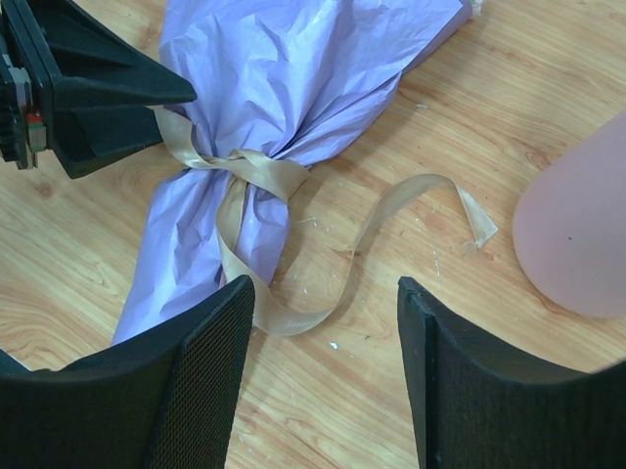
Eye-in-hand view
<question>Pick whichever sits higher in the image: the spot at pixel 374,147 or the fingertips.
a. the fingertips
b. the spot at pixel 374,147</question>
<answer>b</answer>
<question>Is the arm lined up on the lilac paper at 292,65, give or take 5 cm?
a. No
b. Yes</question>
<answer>b</answer>
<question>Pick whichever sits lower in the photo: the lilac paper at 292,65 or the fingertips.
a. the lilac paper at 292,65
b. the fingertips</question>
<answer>b</answer>
